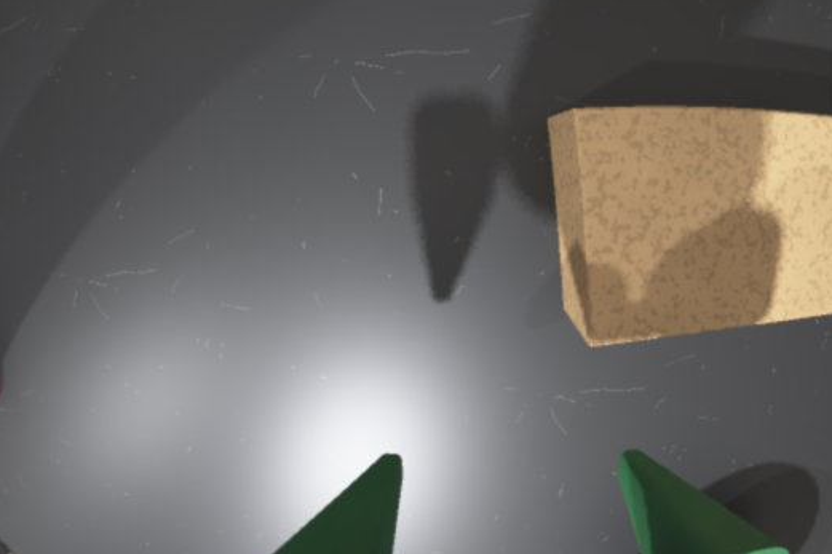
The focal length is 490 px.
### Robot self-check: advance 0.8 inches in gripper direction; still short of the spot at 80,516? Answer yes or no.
yes

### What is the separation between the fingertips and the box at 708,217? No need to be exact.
4 inches

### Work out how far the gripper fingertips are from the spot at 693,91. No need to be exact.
6 inches

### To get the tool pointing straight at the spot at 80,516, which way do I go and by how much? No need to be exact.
left by 11 inches and down by 4 inches

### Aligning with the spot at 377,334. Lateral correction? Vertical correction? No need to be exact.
left by 2 inches and up by 1 inch

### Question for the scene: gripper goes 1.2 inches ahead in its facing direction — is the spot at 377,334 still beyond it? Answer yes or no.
yes

